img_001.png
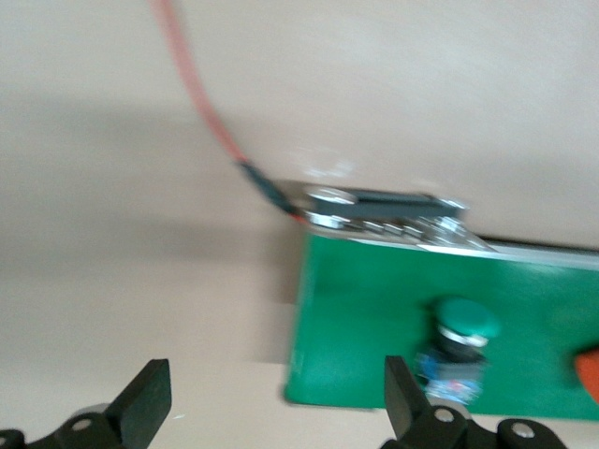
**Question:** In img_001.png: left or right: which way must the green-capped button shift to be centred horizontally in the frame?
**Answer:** left

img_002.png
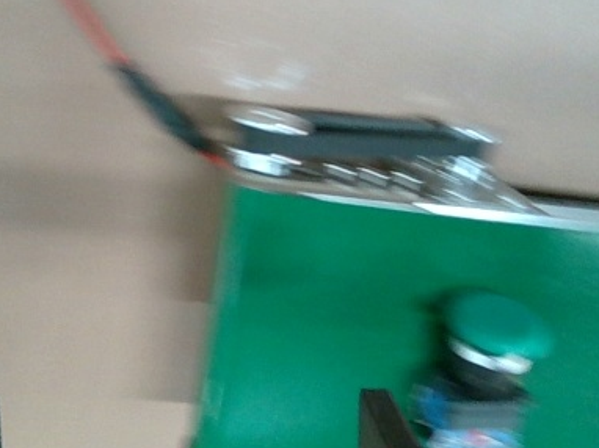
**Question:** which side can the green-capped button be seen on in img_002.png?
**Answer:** right

